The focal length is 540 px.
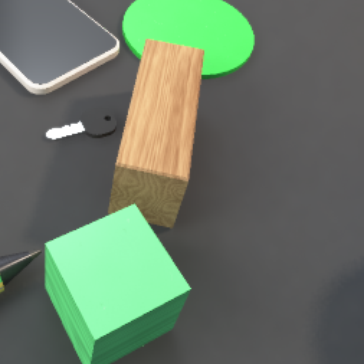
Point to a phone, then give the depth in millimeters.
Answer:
[20, 19], 341 millimeters

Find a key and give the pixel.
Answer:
(87, 125)

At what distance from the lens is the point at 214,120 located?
1.088 feet

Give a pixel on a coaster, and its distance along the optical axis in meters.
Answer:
(192, 28), 0.372 meters

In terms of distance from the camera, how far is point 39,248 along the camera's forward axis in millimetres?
262

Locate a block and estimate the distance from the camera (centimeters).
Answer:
[159,133], 26.0 centimeters

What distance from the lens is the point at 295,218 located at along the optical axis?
0.302 metres

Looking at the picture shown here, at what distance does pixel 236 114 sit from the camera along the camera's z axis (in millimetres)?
338

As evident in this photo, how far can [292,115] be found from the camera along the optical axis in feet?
1.134

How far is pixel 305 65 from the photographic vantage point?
37.5 centimetres

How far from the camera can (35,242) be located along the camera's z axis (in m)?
0.263

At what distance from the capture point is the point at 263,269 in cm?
28.1

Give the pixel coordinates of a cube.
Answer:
(112, 286)
